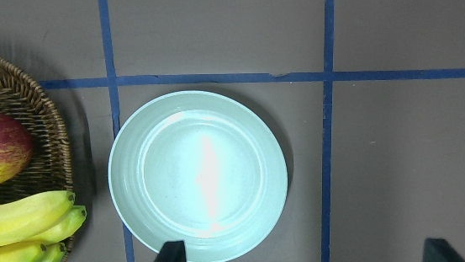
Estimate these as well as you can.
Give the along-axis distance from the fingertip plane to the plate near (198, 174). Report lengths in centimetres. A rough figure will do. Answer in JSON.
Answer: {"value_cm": 29}
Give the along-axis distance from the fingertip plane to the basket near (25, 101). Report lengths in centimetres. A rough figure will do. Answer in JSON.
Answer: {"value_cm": 29}
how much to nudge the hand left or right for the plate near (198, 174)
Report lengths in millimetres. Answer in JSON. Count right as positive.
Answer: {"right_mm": -106}
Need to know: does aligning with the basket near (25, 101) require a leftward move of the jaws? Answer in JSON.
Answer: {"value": true}
